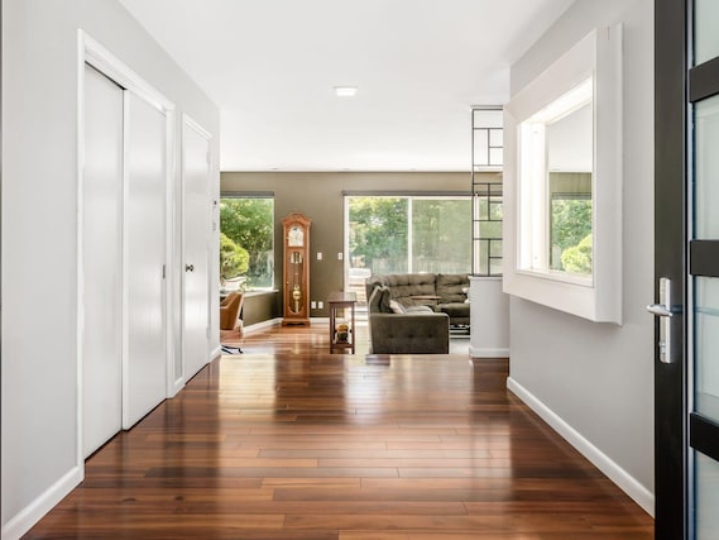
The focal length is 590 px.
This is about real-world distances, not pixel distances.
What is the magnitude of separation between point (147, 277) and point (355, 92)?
2.39 meters

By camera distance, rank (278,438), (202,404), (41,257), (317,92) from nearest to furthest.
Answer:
(41,257), (278,438), (202,404), (317,92)

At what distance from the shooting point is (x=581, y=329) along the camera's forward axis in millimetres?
3053

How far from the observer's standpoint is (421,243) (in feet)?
34.4

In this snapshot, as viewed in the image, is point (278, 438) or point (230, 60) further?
point (230, 60)

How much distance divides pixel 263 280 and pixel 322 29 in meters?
7.22

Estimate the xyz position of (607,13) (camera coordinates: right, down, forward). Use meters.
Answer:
(1.14, -1.18, 2.76)

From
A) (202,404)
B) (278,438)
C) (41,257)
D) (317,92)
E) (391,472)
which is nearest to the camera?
(41,257)

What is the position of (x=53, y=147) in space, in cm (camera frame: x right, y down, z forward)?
(-124, -50, 238)

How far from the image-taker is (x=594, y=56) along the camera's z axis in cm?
271

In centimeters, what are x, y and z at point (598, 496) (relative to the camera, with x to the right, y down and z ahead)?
(100, 95, 250)

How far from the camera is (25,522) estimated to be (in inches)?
84.8

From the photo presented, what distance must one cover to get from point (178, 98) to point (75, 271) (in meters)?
2.06

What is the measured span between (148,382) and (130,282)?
2.31 ft

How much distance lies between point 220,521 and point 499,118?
4.99 m

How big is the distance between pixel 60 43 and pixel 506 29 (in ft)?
8.05

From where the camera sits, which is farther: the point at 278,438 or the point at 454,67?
the point at 454,67

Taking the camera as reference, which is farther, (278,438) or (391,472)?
(278,438)

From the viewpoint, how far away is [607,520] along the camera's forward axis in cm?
229

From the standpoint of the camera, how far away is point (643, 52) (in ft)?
7.92

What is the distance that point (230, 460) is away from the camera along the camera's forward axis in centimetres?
287

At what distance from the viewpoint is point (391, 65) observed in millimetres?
4244

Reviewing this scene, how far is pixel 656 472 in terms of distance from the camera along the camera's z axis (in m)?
1.60
